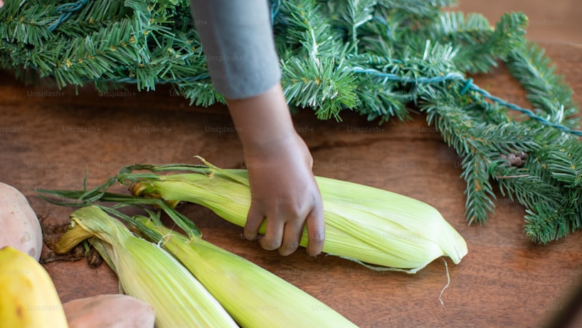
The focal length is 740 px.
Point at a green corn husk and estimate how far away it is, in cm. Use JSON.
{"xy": [346, 214], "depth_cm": 52.7}
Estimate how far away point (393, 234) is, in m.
0.523
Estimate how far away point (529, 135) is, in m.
0.579
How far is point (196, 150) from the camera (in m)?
0.601
